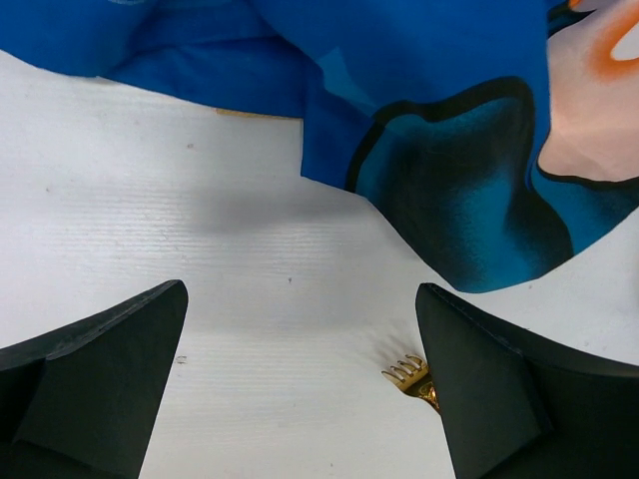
what's the real distance the point at (278, 118) to the point at (557, 262)
I need it in centimeters. -> The distance is about 15.1 centimetres.
what's the real distance the point at (603, 276) to the point at (426, 389)
I need it in centimeters. -> The distance is about 14.4 centimetres.
what's the real distance the point at (287, 158) to the point at (370, 416)
I need it in centimeters. -> The distance is about 19.1 centimetres.
Given the point at (278, 118) and the point at (603, 276), return the one closer to the camera. -> Pretty sure it's the point at (278, 118).
What depth would a depth sensor at the camera report for the point at (426, 389)? I need it in centimeters. -> It's about 27.1 centimetres away.
The point at (370, 416) — depth? I need it in centimeters. -> About 27.7 centimetres.
